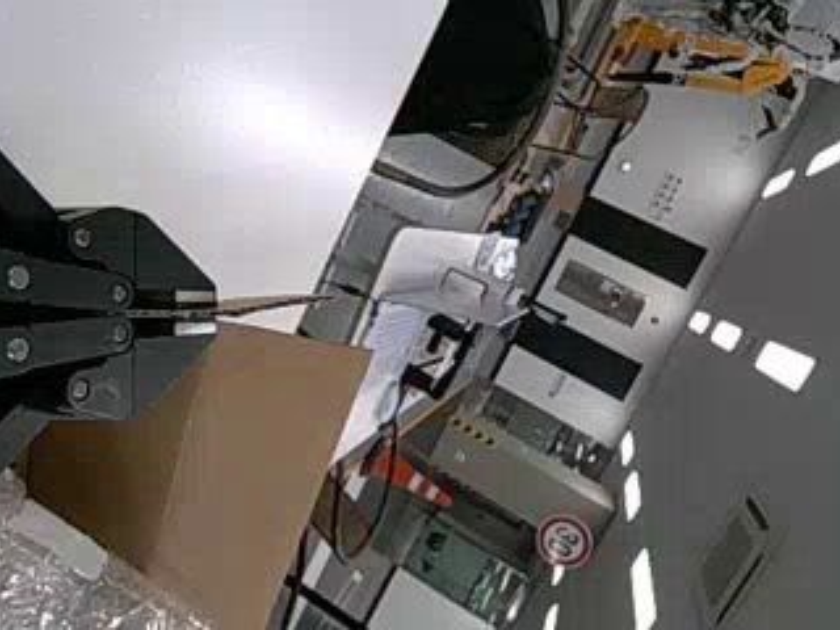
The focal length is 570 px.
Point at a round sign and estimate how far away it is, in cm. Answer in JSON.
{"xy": [565, 542], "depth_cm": 477.7}
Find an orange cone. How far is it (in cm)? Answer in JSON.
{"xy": [408, 479], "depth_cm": 487.2}
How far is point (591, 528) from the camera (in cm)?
784.2
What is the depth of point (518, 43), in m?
1.098
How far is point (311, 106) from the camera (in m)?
0.430
